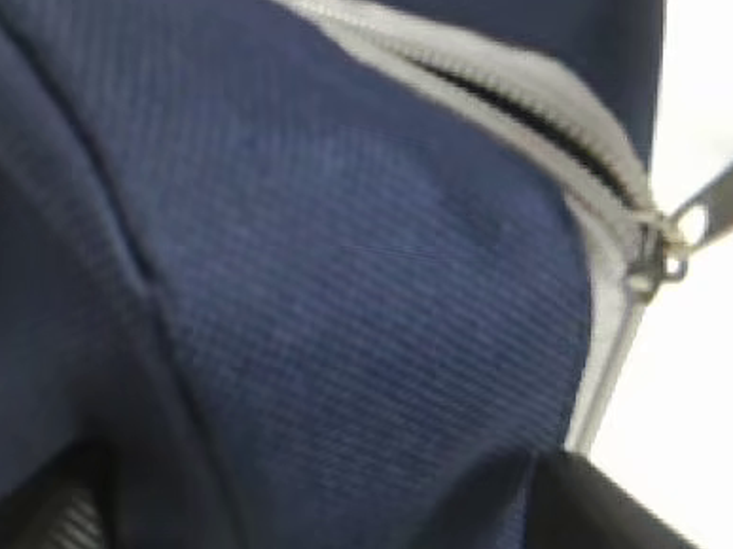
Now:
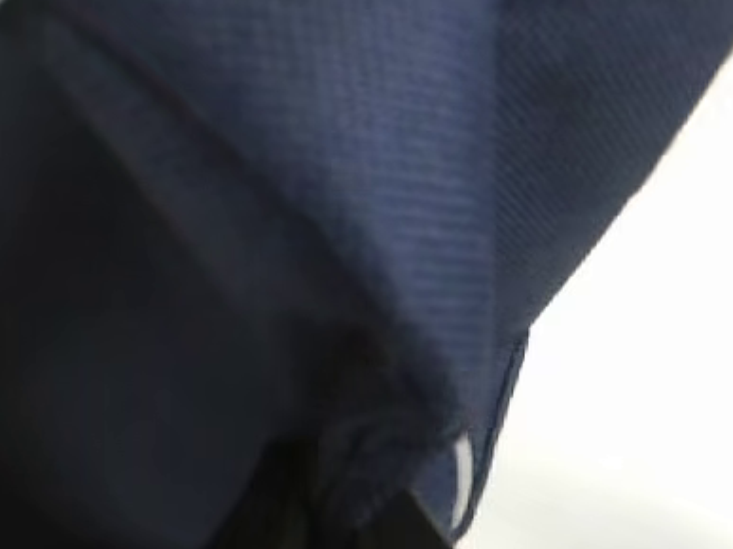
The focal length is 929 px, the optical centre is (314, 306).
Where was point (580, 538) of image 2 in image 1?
out of view
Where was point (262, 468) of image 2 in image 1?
on the gripper
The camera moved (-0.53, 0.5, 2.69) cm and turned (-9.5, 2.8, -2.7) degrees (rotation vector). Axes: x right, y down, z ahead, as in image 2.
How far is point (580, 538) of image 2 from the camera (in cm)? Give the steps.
In image 1: out of view, so can't triangulate
Depth ≈ 34.3 cm
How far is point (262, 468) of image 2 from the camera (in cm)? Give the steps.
In image 1: it moves with the camera, so can't triangulate
Depth ≈ 10.9 cm
